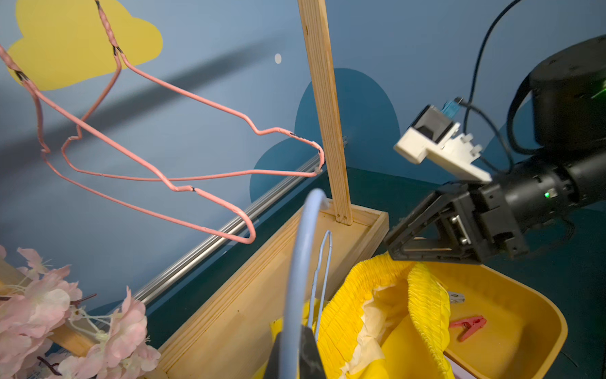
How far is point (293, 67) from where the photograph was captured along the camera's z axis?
718 millimetres

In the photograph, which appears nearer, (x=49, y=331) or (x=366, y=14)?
(x=49, y=331)

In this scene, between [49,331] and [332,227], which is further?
[332,227]

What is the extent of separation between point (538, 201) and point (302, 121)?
664 mm

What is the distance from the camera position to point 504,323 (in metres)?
0.375

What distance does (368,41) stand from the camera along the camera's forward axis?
0.677 meters

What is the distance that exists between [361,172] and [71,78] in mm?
754

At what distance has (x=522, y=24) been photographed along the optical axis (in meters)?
0.472

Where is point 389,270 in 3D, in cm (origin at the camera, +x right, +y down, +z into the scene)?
(9.9, 8.9, 26.6)

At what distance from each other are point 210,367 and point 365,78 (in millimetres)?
804

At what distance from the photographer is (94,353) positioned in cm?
16.0

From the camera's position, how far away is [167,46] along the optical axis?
0.479m

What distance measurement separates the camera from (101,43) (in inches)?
16.00

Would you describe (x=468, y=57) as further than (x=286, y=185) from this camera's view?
No

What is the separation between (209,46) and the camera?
0.536 metres

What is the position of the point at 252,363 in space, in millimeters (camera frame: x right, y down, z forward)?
(-95, 301, 400)

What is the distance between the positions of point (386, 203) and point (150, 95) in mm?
629
